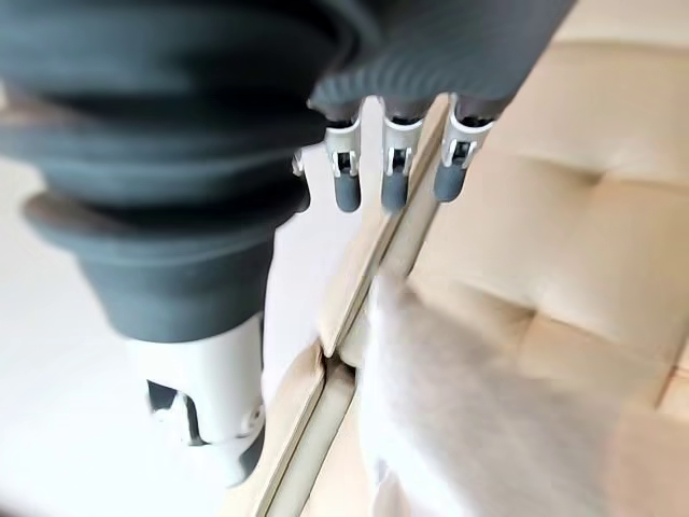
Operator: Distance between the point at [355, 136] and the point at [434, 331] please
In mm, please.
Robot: 88
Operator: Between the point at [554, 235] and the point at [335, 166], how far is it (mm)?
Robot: 429
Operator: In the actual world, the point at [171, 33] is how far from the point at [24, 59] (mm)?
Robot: 18
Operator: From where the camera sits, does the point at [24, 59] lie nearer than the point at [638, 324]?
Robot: Yes
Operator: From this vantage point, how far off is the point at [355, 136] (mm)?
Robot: 140
